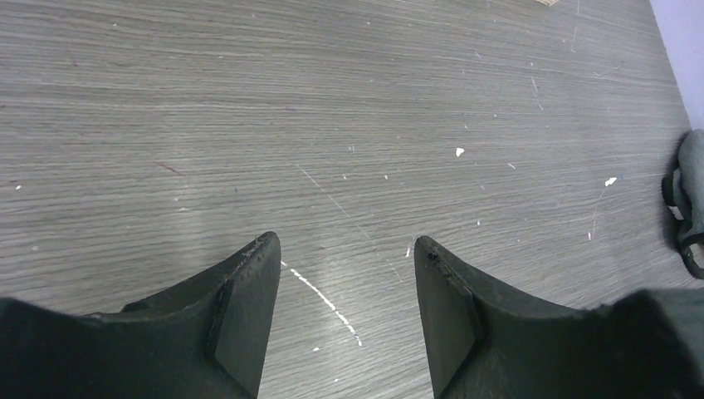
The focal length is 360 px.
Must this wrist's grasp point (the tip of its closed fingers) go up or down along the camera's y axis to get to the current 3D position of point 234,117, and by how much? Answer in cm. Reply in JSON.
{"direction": "up", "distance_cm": 7.1}

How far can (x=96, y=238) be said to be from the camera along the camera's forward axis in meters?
0.178

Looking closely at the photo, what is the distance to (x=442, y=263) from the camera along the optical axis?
109 millimetres

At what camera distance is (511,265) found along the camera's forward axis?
1.008ft

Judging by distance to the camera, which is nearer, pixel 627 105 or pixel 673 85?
pixel 627 105

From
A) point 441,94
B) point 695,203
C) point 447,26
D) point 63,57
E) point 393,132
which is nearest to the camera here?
point 63,57

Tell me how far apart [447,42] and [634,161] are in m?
0.309

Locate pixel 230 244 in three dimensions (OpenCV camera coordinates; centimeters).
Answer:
(-7.0, 2.5, 20.7)

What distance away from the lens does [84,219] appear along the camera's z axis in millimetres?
177

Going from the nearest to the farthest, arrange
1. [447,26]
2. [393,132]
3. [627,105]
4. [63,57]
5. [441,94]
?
[63,57]
[393,132]
[441,94]
[447,26]
[627,105]

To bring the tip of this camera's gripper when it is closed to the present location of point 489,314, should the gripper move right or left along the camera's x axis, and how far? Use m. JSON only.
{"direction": "right", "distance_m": 0.029}

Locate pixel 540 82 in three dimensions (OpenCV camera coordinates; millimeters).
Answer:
(206, -130, 390)

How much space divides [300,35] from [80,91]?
0.143 m

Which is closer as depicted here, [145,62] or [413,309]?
[145,62]

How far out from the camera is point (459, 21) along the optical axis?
13.72 inches

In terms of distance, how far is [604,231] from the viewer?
1.263 feet

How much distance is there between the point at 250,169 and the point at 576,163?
35.1 centimetres

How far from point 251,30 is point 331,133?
0.088 m

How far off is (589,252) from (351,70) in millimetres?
301

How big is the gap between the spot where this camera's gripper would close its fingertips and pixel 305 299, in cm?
8.6

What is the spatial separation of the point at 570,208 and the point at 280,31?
323 mm

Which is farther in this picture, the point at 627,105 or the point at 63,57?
the point at 627,105

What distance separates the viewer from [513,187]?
0.331 m

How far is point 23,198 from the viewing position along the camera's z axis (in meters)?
0.168

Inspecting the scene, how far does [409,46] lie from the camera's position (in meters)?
0.309

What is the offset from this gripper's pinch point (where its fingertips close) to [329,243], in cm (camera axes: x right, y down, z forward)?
(-1.2, 1.0, 8.6)

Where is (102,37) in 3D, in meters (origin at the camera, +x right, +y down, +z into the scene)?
(-0.140, -0.092, 0.199)
